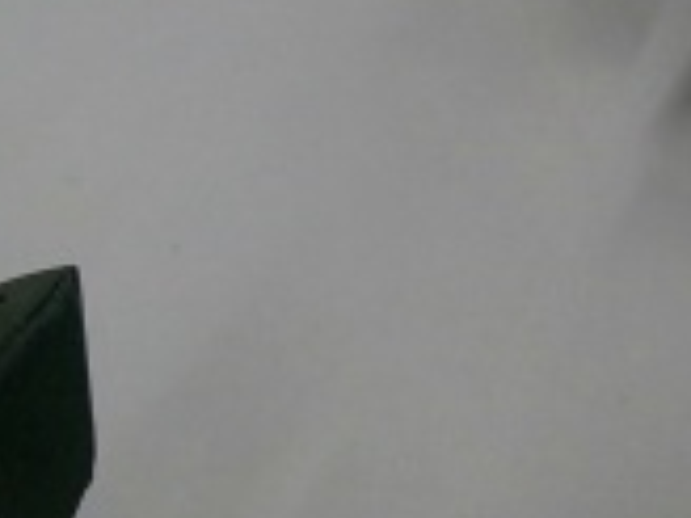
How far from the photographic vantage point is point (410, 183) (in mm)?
251

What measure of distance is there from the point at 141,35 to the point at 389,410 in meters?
0.13

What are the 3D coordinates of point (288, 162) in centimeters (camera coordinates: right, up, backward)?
(-1.5, 2.6, -24.7)

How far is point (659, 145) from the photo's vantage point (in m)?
0.28

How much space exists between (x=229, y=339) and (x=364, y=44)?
11.2 centimetres

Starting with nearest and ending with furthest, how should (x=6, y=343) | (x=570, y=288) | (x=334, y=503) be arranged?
1. (x=6, y=343)
2. (x=334, y=503)
3. (x=570, y=288)

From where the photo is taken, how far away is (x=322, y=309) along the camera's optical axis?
222 millimetres

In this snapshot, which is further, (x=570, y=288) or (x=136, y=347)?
(x=570, y=288)

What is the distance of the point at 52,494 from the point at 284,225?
5.91 inches

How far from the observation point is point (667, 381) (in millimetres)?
229

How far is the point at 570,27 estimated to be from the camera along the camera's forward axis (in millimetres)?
302

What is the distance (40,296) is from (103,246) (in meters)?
0.13

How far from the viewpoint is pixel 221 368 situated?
0.21 m

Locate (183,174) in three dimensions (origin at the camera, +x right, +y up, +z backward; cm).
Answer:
(-4.2, 2.1, -23.7)

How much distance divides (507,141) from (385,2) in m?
0.06

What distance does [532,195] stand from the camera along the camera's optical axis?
0.26 metres

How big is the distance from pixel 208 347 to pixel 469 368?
6.3cm

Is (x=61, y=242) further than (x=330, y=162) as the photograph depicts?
No

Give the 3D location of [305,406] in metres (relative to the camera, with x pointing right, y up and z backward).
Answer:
(-0.009, -0.034, -0.206)

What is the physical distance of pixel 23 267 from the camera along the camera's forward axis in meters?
0.21

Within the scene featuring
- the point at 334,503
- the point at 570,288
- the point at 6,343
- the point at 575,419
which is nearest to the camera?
the point at 6,343

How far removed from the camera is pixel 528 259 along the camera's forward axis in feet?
0.80

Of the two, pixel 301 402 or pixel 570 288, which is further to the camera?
pixel 570 288
